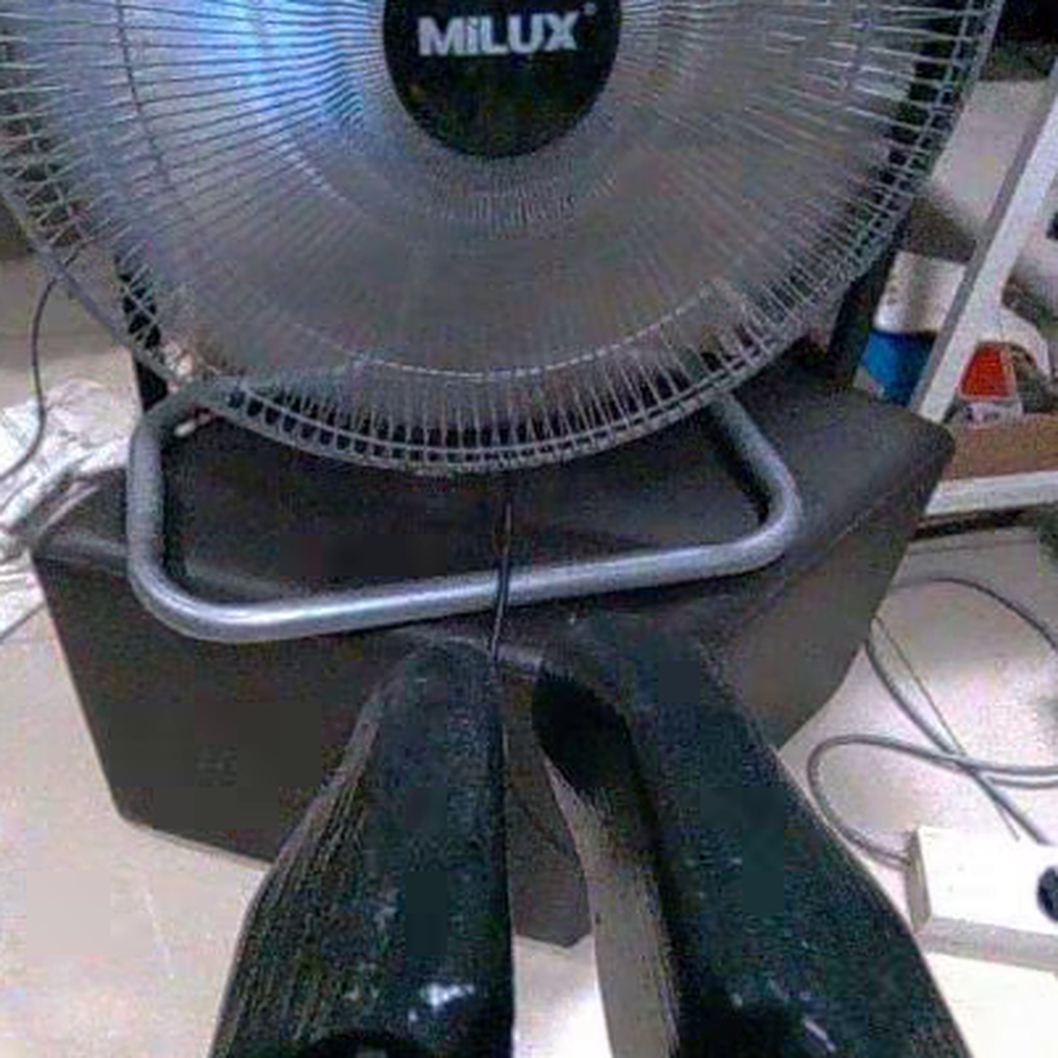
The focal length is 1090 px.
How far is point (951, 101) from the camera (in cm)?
49.0
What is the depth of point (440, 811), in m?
0.07
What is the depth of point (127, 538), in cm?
65.0
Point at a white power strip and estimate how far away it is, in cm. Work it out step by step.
Location: (969, 885)
Edges: (988, 958), (1009, 839)
Span in the image = √((1009 - 988)² + (958 - 839)²) = 121 px
Actual span ≈ 9.4 cm
Depth = focal length × actual span / span in the image = 1090 × 9.4 / 121 = 84.7 cm
